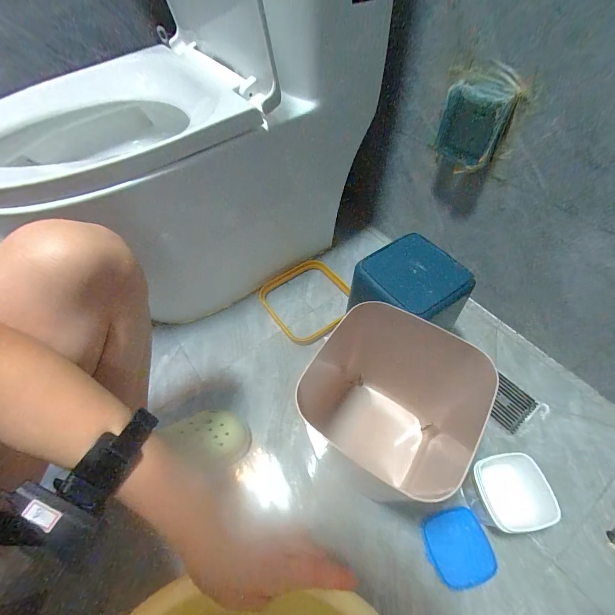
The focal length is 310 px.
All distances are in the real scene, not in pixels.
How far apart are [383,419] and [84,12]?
115.7 centimetres

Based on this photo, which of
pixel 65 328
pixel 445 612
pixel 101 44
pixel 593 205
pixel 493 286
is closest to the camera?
pixel 65 328

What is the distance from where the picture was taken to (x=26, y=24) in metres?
0.744

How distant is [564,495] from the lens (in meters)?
0.526

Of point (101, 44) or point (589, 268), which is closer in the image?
point (589, 268)

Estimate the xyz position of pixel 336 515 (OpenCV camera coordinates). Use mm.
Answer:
(50, 355, 534)

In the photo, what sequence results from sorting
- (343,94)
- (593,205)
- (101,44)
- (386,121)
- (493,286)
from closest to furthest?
(593,205), (343,94), (386,121), (493,286), (101,44)

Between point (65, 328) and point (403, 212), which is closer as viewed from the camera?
point (65, 328)

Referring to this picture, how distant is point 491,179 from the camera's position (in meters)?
0.586

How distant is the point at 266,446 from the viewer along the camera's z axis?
0.596m

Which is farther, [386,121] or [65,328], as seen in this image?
[386,121]

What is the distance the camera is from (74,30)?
0.772 m

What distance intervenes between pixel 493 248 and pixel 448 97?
0.309 metres

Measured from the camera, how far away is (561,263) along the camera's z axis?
22.09 inches

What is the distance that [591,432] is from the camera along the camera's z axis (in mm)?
585

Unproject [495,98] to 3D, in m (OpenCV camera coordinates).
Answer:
(0.299, -0.333, 0.496)

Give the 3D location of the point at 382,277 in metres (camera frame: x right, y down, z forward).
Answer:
(0.127, -0.050, 0.528)

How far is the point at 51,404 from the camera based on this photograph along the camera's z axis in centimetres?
23.8

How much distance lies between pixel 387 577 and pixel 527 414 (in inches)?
15.49

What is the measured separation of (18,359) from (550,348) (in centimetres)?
86.4

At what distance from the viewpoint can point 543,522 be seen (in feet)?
1.418

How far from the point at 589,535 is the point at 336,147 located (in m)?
0.785

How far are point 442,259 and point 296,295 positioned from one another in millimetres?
367
